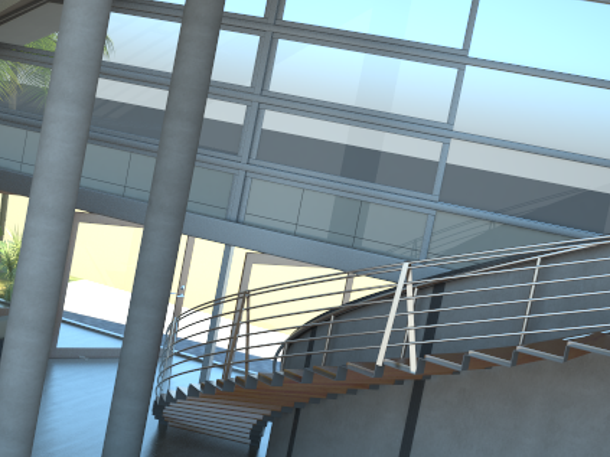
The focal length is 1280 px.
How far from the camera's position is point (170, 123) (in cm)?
1222

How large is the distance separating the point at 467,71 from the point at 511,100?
0.62 metres

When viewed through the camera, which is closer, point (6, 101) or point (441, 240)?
point (441, 240)

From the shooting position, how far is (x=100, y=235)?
667 inches

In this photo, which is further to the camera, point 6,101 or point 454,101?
point 6,101

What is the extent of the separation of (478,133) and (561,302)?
5506mm

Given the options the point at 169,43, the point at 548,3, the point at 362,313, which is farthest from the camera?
the point at 169,43

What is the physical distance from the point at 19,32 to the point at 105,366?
4805mm

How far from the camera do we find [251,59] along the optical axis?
16.2 metres

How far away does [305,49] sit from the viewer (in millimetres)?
16001

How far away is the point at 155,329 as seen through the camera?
40.7 ft

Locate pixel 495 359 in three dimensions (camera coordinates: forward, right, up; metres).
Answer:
(9.28, 1.36, -0.94)

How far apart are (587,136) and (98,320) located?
268 inches

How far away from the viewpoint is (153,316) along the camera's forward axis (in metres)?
12.4

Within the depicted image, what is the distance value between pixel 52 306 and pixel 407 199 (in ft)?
21.1

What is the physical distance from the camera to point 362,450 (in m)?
11.5

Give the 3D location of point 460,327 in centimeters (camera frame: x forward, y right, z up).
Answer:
(1077, 129, -83)

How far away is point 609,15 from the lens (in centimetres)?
1517

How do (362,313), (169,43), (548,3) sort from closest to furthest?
1. (362,313)
2. (548,3)
3. (169,43)

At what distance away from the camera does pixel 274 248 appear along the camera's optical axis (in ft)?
52.0

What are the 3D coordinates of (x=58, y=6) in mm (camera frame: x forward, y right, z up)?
(17259, -3365, 3033)

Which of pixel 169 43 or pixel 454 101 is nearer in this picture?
pixel 454 101

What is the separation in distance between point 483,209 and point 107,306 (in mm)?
5287
